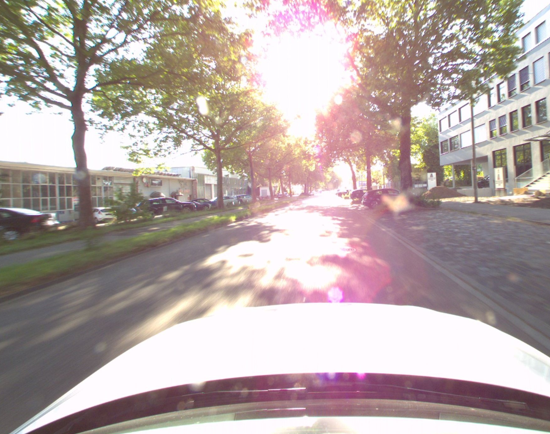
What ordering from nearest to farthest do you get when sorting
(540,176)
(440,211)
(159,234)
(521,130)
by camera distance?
(159,234), (440,211), (540,176), (521,130)

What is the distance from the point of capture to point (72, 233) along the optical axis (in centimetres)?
1343

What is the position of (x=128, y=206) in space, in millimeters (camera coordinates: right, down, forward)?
(-7575, -632, 17797)

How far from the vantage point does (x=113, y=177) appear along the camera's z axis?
127ft

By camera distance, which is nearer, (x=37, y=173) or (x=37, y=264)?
(x=37, y=264)

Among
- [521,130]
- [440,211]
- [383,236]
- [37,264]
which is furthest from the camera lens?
[521,130]

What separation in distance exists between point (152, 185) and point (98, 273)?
136 ft

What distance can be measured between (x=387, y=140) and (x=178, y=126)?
63.3 ft

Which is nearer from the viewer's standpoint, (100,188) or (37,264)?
(37,264)

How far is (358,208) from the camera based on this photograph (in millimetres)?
22375

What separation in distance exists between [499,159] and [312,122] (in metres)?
20.4

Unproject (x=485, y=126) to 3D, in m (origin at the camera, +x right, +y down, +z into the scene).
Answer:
(23.20, -9.68, 29.72)

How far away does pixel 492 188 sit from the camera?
29348mm

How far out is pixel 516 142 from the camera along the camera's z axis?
24752mm

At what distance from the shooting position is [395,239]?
8528 millimetres

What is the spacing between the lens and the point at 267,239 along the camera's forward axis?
9700 mm

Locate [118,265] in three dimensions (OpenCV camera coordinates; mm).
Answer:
(-3574, 1077, 8043)

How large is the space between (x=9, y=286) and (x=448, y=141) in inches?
1799

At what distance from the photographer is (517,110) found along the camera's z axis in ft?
81.9

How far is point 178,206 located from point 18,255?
59.4 ft

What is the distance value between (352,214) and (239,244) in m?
10.1

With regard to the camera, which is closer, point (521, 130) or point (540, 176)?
point (540, 176)

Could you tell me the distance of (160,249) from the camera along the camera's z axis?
1013 centimetres
